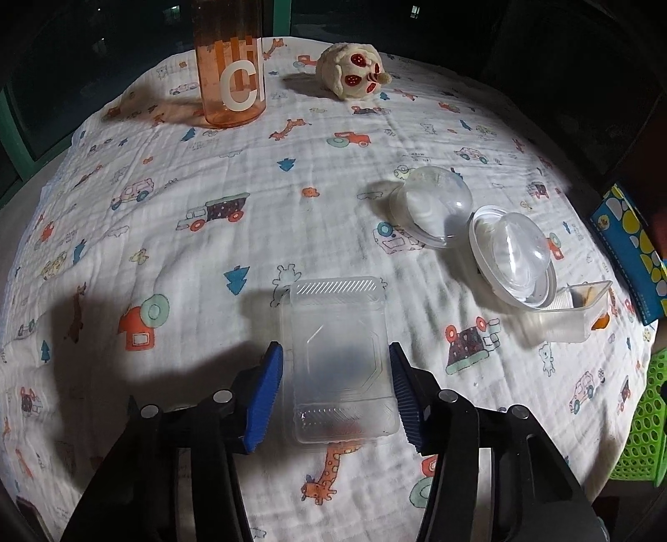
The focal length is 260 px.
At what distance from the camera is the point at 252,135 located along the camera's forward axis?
0.720ft

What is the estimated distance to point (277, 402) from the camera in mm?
119

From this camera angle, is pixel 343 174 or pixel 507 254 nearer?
pixel 507 254

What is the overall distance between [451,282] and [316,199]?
0.113m

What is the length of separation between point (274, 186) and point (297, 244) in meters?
0.060

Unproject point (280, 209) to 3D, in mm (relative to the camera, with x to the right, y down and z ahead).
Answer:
(-37, -52, 175)

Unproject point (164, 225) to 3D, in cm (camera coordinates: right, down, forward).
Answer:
(-12.8, -4.4, 16.1)

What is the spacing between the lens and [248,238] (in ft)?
0.530

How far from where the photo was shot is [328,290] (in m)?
0.143

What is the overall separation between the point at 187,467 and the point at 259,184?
19.9 centimetres

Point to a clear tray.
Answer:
[337, 357]

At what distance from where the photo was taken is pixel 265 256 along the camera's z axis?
0.157m

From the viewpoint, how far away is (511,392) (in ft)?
0.417

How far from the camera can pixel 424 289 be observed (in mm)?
156

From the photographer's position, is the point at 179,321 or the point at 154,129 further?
the point at 154,129

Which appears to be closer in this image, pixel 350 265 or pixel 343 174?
pixel 350 265

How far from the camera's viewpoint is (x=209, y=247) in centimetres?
15.6

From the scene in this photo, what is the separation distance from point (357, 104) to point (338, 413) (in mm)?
337
